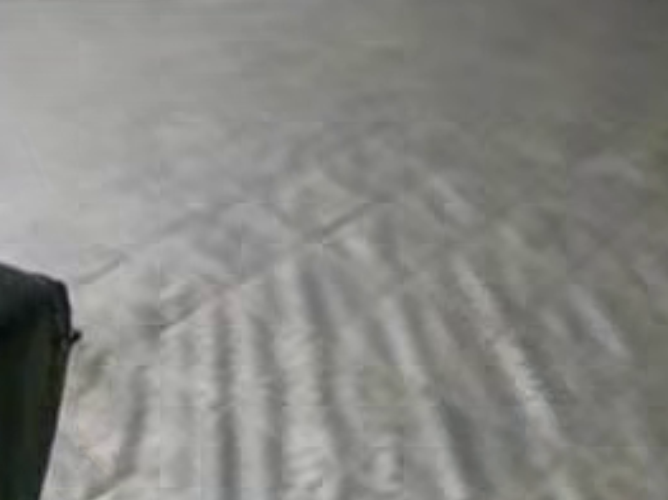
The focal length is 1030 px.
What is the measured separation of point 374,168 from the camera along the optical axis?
948mm

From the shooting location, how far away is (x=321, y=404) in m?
0.663

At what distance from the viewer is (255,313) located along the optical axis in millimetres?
750

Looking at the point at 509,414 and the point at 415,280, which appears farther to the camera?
the point at 415,280

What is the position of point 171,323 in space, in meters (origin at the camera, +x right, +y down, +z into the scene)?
(-0.116, 0.053, 0.741)

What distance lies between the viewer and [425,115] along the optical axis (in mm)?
1049

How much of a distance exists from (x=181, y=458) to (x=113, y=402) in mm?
73

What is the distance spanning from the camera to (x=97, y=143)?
0.994m

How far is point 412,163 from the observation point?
0.953m

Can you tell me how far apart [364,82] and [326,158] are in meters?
0.191

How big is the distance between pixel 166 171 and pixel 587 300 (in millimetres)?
399

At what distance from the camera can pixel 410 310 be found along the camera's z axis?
2.468ft

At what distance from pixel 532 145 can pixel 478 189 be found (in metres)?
0.103

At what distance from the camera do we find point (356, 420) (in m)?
0.651

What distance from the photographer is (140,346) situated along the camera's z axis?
718 millimetres

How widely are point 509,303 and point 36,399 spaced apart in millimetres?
687

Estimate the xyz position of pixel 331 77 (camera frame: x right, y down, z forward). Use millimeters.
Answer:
(-3, -189, 1139)

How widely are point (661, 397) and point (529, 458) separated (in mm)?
111

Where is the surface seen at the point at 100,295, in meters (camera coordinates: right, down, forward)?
(-0.174, 0.034, 0.770)
